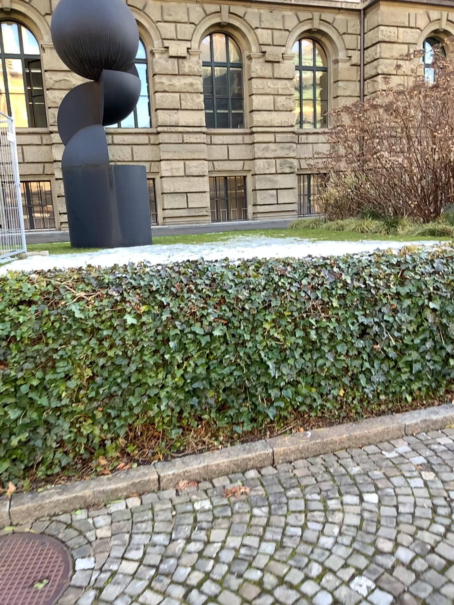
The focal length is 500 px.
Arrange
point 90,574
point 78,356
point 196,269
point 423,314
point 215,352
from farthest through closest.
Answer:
point 423,314, point 196,269, point 215,352, point 78,356, point 90,574

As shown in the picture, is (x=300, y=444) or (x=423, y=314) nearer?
(x=300, y=444)

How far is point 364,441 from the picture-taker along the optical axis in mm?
3346

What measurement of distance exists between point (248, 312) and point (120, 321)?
0.84 metres

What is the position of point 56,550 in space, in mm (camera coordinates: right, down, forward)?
(-833, 1254, 2467)

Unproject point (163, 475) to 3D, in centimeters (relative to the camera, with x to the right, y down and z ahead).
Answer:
(-38, 108, 301)

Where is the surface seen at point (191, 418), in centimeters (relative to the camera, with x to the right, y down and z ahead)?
(-22, 79, 324)

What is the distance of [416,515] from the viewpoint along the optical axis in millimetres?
2586

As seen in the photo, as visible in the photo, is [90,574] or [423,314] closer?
[90,574]

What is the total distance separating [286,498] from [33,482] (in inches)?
57.7

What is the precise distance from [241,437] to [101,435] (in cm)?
91

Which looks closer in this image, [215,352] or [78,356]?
[78,356]

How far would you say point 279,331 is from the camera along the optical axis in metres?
3.40

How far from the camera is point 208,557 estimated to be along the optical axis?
2352mm

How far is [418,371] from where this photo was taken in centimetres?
374

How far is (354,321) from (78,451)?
2.06 m

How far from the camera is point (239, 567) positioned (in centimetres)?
229

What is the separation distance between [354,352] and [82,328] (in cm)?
190

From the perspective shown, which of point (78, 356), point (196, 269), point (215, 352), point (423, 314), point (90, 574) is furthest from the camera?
point (423, 314)

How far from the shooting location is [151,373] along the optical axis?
311cm

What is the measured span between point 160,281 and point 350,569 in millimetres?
1931

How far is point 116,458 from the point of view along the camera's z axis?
122 inches

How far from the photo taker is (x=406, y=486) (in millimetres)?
2834
